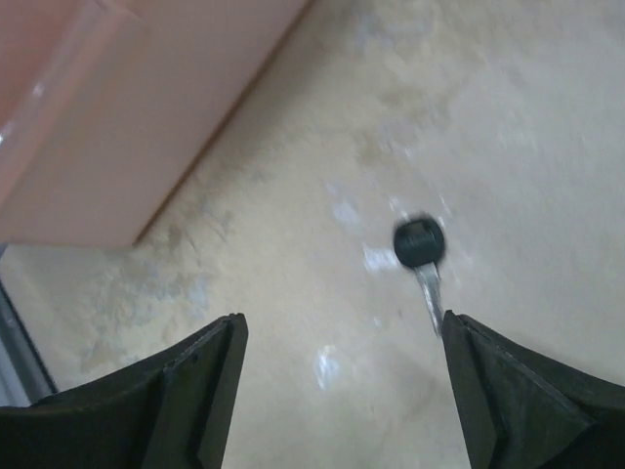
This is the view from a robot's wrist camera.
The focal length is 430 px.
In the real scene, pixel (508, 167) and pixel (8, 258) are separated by 458 millimetres, point to point.
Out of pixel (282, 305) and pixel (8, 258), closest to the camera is pixel (282, 305).
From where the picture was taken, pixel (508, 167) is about 207 millimetres away.
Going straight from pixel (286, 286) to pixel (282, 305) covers 11 millimetres.
